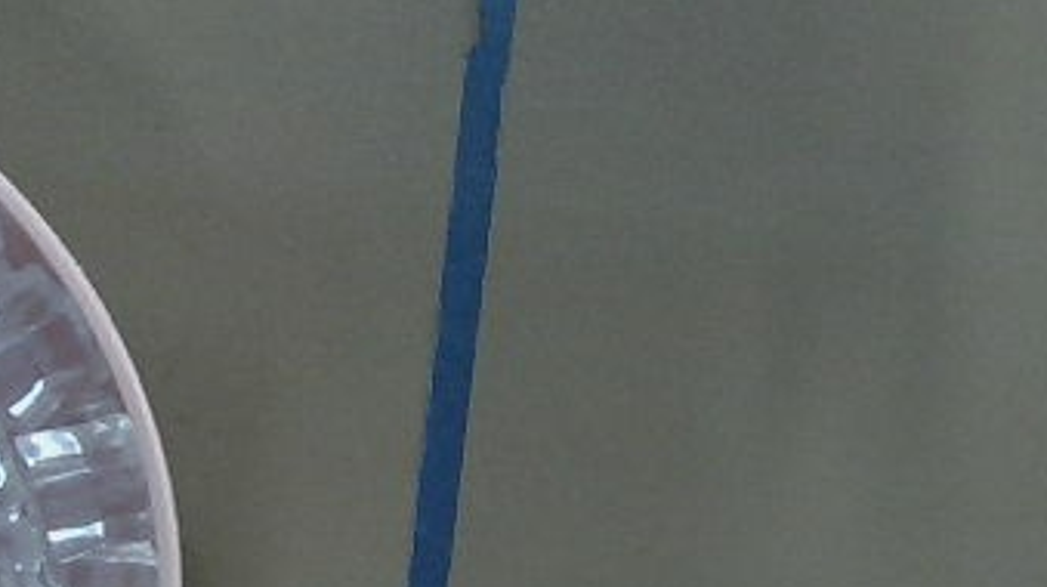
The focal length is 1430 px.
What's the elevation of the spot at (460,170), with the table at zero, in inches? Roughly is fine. 0 in
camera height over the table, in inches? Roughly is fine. 14 in
